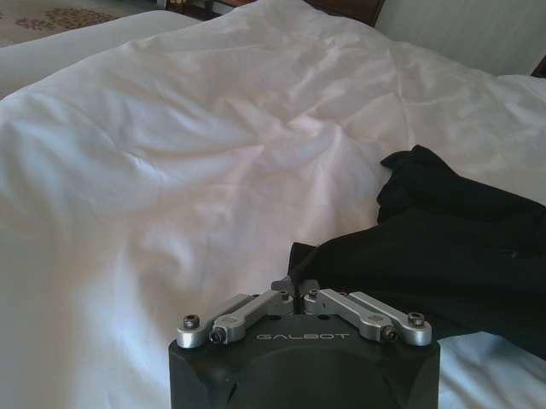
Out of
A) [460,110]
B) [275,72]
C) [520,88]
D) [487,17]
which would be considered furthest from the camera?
[487,17]

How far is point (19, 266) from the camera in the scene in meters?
0.210

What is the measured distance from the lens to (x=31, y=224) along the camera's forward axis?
0.235 metres

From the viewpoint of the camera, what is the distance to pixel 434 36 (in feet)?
9.878

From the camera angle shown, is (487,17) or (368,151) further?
(487,17)

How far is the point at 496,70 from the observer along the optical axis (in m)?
3.026

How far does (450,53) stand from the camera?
3041 millimetres

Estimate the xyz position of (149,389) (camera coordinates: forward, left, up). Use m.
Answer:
(0.177, 0.066, -0.096)

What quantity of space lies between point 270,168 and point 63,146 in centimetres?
19.1

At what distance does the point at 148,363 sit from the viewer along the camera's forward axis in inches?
7.33

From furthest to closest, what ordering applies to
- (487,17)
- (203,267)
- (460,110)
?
(487,17) → (460,110) → (203,267)

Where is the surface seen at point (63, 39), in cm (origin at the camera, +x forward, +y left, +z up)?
(91.4, 57.6, 46.4)

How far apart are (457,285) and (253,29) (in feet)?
2.378

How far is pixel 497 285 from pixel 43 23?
2.741 m

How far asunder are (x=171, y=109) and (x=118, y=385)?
0.289 metres

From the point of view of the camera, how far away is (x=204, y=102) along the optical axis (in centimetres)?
42.6

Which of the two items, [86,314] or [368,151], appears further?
[368,151]

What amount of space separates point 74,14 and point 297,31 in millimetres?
2154

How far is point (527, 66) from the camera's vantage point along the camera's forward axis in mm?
3012

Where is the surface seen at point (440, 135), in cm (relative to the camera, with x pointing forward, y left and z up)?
(59.9, -29.8, 13.2)

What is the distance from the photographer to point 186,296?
0.226m

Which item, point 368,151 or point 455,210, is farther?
point 368,151

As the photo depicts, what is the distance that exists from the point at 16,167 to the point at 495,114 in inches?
37.65
